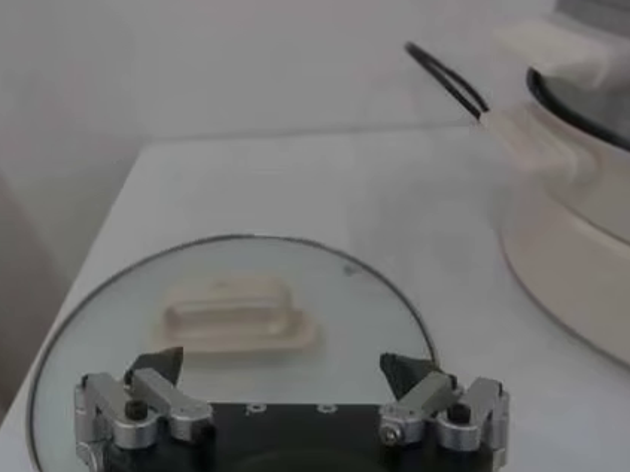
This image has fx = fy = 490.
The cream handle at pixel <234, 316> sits 32.4 cm from the camera.
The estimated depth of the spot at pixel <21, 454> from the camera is 28.4 cm.
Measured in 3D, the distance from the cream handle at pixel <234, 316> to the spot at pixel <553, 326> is 23.8 cm.
